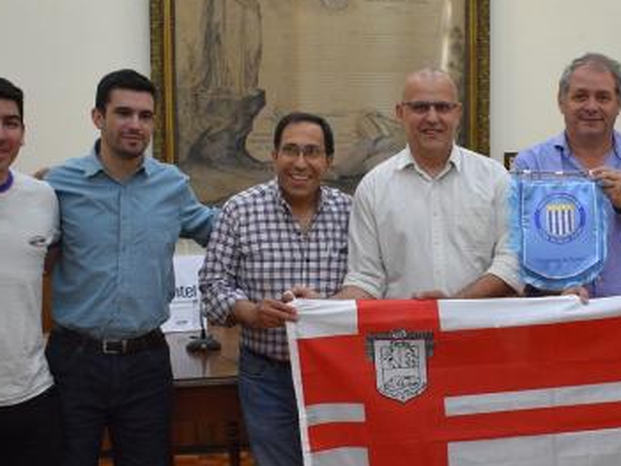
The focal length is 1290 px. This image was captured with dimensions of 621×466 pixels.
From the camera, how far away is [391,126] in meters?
5.83

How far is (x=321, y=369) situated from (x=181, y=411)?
687 mm

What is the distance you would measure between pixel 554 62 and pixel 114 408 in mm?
3391

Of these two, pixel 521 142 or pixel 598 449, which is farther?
pixel 521 142

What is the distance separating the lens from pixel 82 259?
126 inches

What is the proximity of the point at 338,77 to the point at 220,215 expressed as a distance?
255 centimetres

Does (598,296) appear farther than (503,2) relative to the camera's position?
No

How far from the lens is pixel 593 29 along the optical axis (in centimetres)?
597

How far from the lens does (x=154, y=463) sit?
3306 mm

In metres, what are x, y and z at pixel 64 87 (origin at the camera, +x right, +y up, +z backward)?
(-1.04, 0.62, -5.86)

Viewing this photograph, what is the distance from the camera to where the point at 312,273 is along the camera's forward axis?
334 cm

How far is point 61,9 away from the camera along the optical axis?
5.85m

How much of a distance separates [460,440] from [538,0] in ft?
10.4

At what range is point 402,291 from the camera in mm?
3310

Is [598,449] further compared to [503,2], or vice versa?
[503,2]

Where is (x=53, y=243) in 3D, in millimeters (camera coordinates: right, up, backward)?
(-598, -29, -3197)

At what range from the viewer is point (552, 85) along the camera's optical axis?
19.5ft

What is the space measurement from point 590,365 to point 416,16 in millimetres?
2888

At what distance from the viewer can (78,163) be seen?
3249mm

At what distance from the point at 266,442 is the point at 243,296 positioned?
1.23ft

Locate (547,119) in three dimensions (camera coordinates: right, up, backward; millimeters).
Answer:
(1101, 531, -5990)
